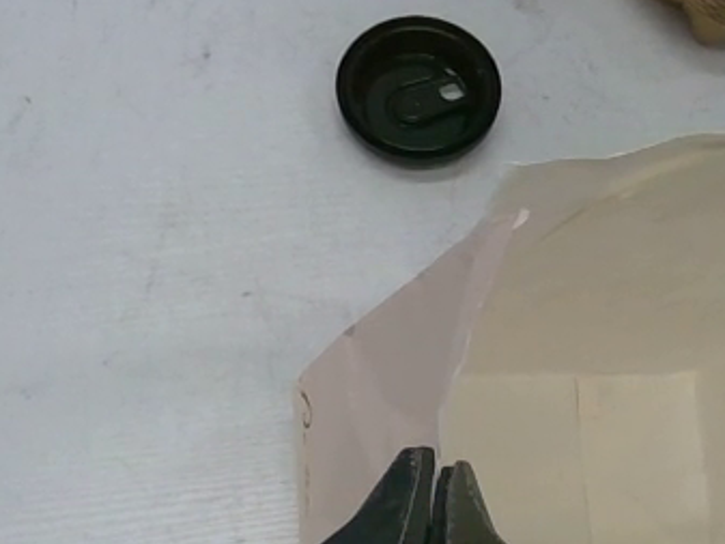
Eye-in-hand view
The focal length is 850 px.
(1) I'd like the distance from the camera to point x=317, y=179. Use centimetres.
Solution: about 47.3 cm
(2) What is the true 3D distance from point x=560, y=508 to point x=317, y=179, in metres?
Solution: about 0.218 m
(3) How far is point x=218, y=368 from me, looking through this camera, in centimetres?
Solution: about 42.5 cm
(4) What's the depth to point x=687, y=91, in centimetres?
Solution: about 51.5 cm
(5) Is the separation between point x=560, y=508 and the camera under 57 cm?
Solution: yep
